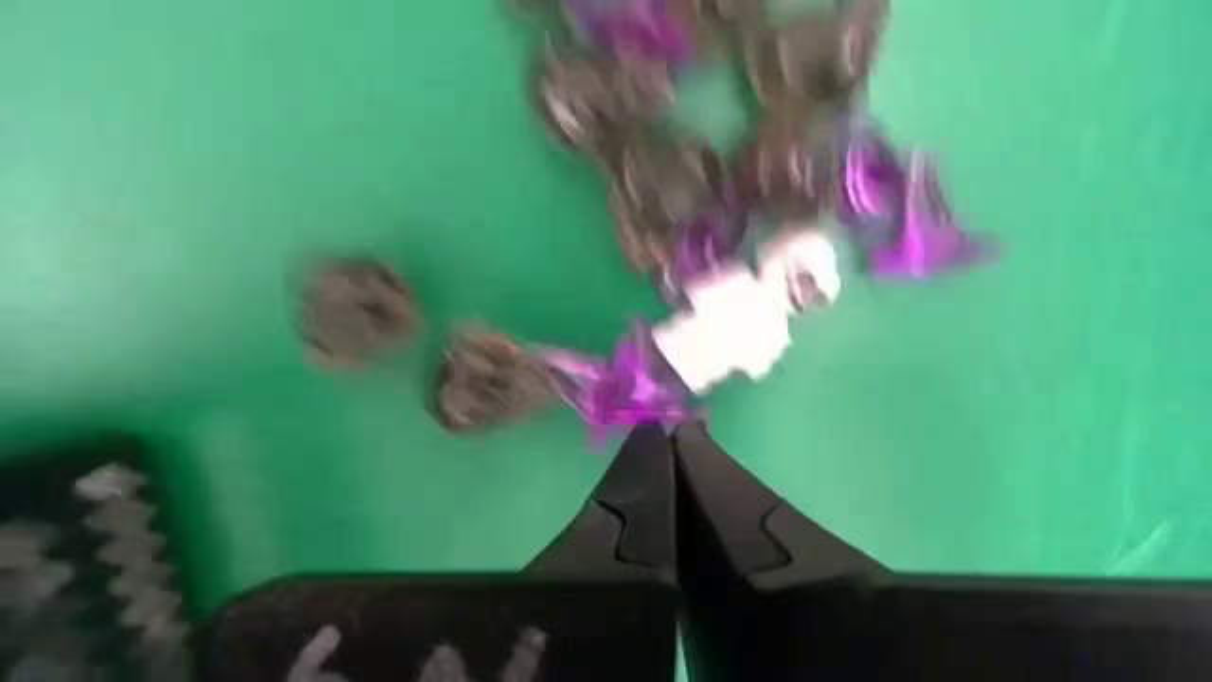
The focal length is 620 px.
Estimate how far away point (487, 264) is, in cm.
12.3
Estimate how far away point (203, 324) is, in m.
0.129
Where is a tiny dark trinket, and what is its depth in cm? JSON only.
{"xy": [360, 315], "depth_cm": 12.5}
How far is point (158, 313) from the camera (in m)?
0.129
